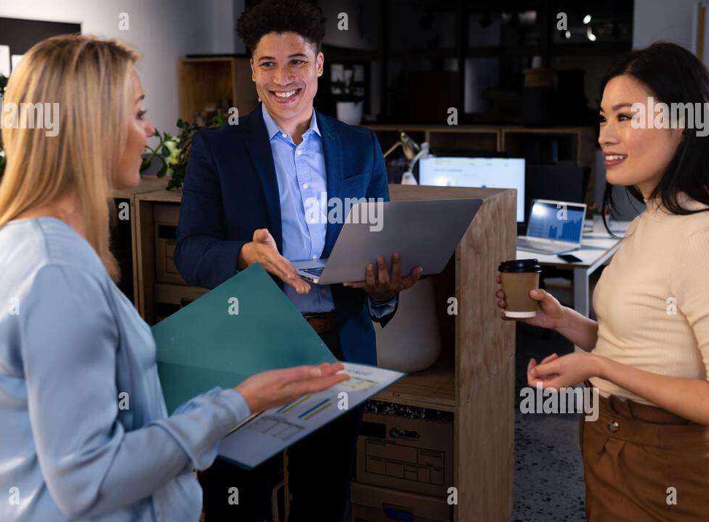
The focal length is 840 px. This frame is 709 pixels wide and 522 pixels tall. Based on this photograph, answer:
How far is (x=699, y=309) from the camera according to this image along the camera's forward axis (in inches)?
56.7

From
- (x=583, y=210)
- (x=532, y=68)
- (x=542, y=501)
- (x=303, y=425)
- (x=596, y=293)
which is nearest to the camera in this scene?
(x=303, y=425)

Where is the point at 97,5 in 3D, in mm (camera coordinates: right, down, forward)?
(-2452, -2438, 7916)

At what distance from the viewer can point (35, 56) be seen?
1.15 metres

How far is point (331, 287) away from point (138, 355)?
3.40ft

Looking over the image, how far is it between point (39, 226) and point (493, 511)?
211 centimetres

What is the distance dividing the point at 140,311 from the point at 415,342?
92cm

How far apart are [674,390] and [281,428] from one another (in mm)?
689

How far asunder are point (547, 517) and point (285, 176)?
1828mm

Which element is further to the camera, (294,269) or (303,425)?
(294,269)

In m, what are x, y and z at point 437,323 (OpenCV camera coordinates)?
(0.28, 0.21, 2.78)

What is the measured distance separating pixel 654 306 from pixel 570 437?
268cm

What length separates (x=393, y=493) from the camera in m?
2.62

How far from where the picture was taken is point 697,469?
1.55 meters

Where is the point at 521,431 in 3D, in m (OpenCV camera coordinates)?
(0.82, 0.84, 4.14)

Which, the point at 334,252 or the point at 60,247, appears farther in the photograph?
the point at 334,252

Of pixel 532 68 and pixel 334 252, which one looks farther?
pixel 532 68

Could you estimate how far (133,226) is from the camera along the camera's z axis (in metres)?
2.75

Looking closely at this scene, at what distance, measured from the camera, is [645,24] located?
7.44 meters

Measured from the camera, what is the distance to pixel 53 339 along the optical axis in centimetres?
102

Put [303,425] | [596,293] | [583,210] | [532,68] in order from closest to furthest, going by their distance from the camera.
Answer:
[303,425] < [596,293] < [583,210] < [532,68]

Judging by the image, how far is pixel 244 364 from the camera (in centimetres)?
140

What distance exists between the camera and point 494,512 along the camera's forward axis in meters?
2.81
